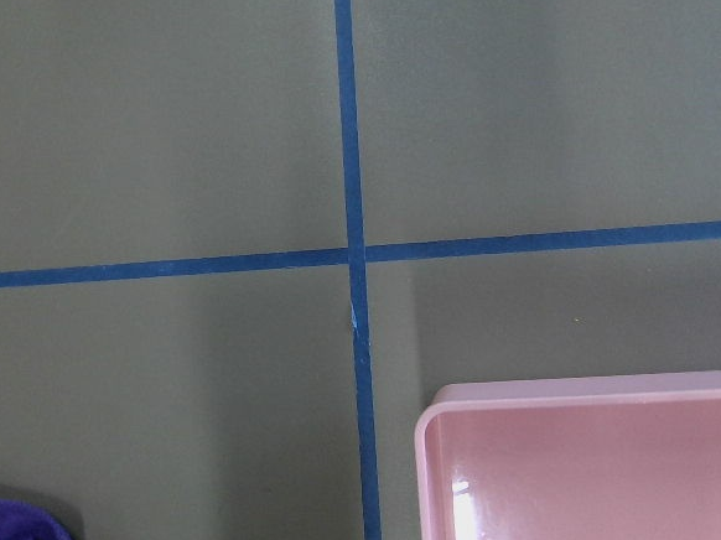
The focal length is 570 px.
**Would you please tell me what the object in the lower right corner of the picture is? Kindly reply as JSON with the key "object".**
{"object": "pink bin"}

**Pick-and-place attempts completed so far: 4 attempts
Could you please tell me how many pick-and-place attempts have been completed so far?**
4 attempts

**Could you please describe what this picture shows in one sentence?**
A grey surface is marked with two crossing blue lines, with part of a pink bin at the lower right and the edge of a purple object in the lower left corner.

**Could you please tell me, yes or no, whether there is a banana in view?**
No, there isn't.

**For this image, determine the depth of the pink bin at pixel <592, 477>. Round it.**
~33 cm.

